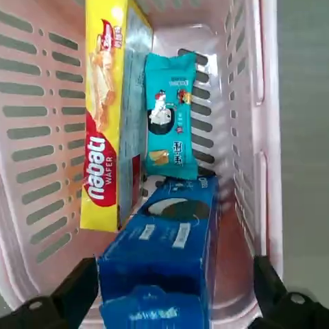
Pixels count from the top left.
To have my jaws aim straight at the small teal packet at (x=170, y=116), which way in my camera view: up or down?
Up

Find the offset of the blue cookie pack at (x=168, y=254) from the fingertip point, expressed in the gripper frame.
Left by 0.5 centimetres, then up by 0.7 centimetres, then back by 0.9 centimetres

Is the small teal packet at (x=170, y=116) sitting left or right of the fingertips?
Left

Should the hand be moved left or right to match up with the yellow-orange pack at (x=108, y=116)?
Left

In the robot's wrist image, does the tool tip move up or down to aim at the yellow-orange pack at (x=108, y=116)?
Up

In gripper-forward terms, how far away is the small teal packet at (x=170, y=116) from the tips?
About 12.3 centimetres

